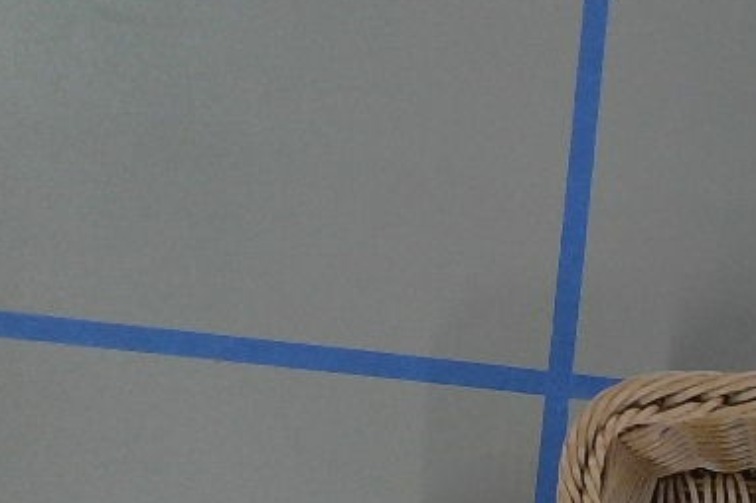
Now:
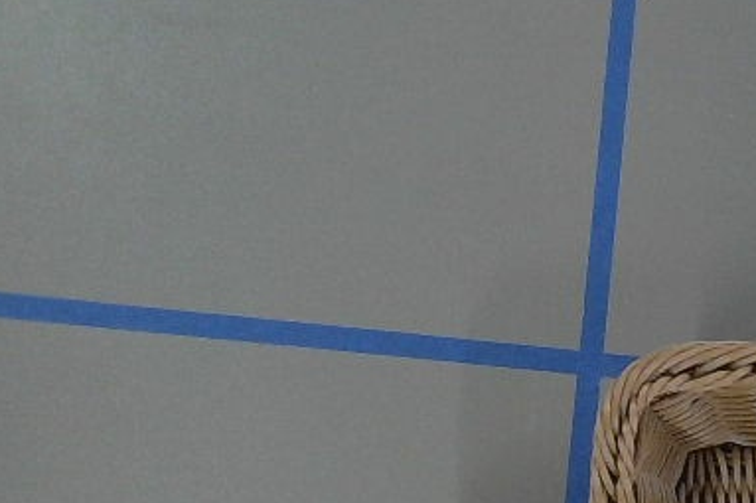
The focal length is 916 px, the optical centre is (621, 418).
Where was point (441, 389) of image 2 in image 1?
[404, 410]
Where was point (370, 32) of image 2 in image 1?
[330, 35]
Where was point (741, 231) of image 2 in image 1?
[715, 249]
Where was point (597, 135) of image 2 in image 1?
[567, 146]
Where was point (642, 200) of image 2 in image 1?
[614, 215]
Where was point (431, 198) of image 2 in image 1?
[394, 210]
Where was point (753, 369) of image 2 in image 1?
[724, 401]
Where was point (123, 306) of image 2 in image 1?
[71, 321]
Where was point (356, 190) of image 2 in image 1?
[315, 201]
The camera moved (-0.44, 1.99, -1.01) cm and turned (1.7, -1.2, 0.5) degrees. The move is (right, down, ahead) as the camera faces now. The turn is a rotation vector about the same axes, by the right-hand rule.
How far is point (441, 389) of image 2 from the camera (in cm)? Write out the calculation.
Same point in image 1: (404, 410)
Lens distortion: small
With the camera's turn undone = (404, 410) rotated by (-1.7, 1.2, -0.5) degrees = (424, 439)
Disparity in y = 439 - 389 = 50 px
Pixels from centre = 439 - 418 = 21 px
Depth = (focal length × move down - pixels from centre × move ahead) / disparity = (916 × 1.99 - 21 × (-1.01)) / 50 = (1822.84 - (-21.21)) / 50 = 1844.05 / 50 = 36.9 cm
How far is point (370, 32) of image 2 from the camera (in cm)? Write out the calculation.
Same point in image 1: (330, 35)
Lens distortion: small
With the camera's turn undone = (330, 35) rotated by (-1.7, 1.2, -0.5) degrees = (351, 71)
Disparity in y = 71 - 32 = 39 px
Pixels from centre = 71 - 418 = -347 px
Depth = (focal length × move down - pixels from centre × move ahead) / disparity = (916 × 1.99 - (-347) × (-1.01)) / 39 = (1822.84 - 350.47) / 39 = 1472.37 / 39 = 37.8 cm
